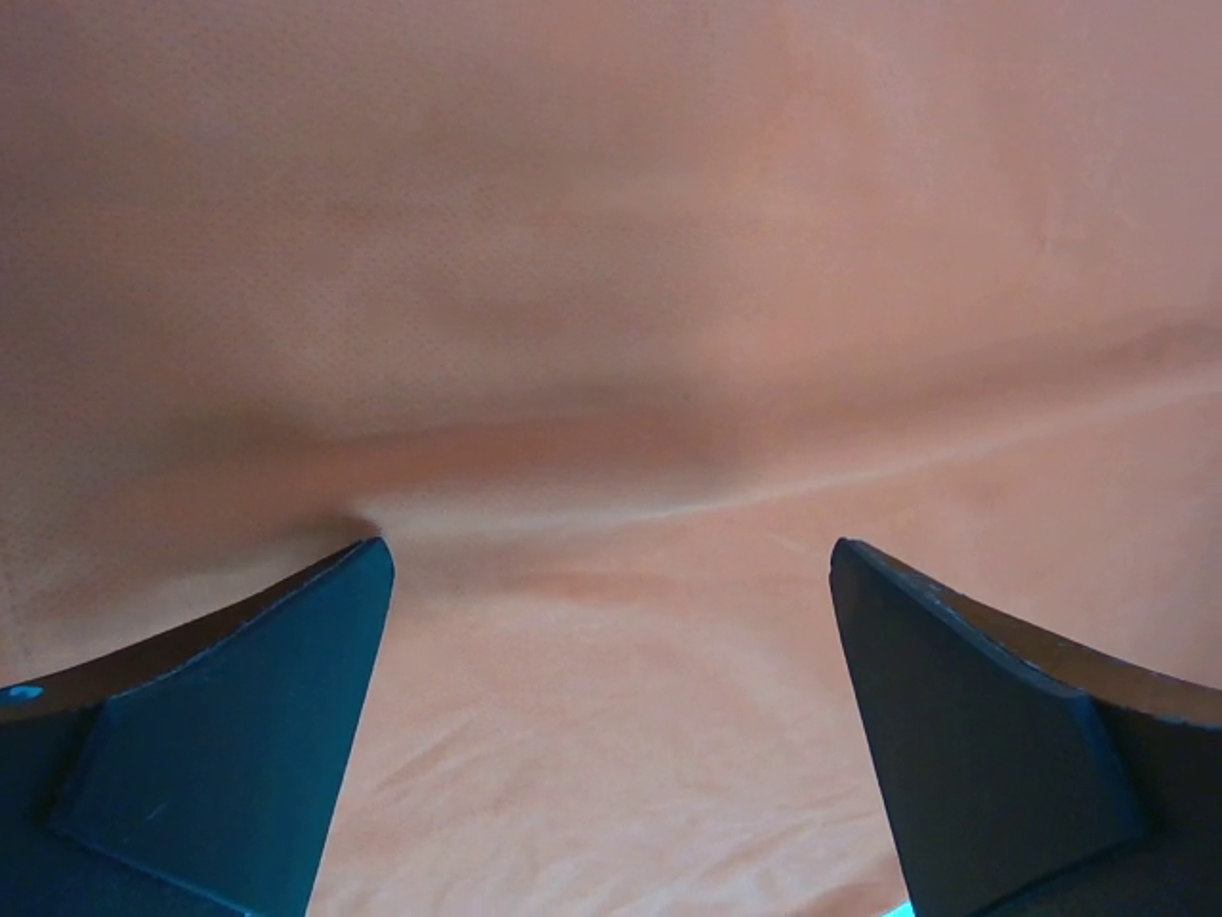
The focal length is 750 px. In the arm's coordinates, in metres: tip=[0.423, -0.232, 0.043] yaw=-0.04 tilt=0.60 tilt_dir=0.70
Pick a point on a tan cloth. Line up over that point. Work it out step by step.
Tan cloth: pixel (617, 304)
Going straight down, the gripper lands at: (552, 512)
Offset right in the image ~ 0.015 m
Offset up in the image ~ 0.045 m
Image right, in the arm's axes = (cos(yaw), sin(yaw)) = (cos(-0.04), sin(-0.04)) = (0.999, -0.040)
Image up, in the arm's axes = (-sin(yaw), cos(yaw)) = (0.040, 0.999)
Move = offset right * image right + offset up * image up = 0.015 * (0.999, -0.040) + 0.045 * (0.040, 0.999) = (0.017, 0.044) m
Goal = tip + move = (0.423, -0.232) + (0.017, 0.044) = (0.440, -0.188) m
Length of the move = sqrt(0.017**2 + 0.044**2) = 0.047 m
Lined up to begin with (within 0.02 m)? 0.047 >= 0.02, so no
